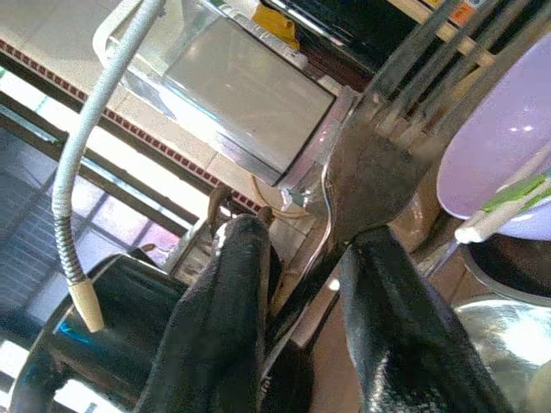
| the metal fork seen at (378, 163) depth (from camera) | 3.5 inches. |
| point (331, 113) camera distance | 12.7 inches. |
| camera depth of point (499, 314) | 6.6 inches. |
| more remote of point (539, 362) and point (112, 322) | Point (112, 322). |
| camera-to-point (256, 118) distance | 12.7 inches. |
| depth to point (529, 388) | 6.1 inches. |
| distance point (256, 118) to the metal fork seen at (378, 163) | 9.7 inches. |
